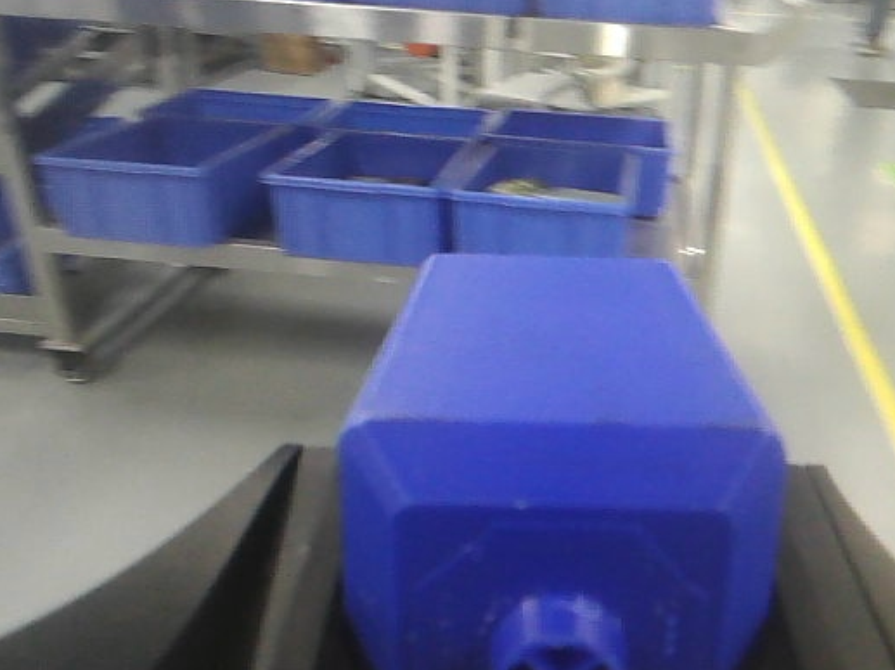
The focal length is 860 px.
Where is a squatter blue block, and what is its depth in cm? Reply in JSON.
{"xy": [565, 464], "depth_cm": 8.1}
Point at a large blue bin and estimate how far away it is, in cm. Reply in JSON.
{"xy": [333, 213], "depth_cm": 170.0}
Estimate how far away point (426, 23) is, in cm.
156.4
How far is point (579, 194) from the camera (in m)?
1.98
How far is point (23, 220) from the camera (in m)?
1.88
